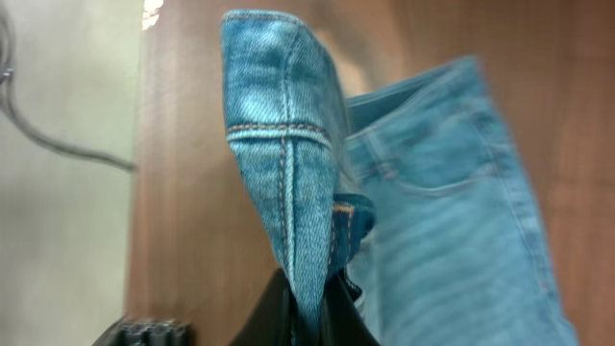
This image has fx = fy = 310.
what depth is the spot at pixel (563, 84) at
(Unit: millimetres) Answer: 326
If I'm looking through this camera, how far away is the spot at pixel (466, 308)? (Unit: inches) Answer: 12.5
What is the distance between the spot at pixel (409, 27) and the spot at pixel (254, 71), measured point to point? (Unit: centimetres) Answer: 27.6
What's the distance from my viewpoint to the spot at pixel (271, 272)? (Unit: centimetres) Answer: 29.8
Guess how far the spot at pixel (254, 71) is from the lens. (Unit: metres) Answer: 0.085
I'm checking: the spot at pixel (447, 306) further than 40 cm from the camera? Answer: no
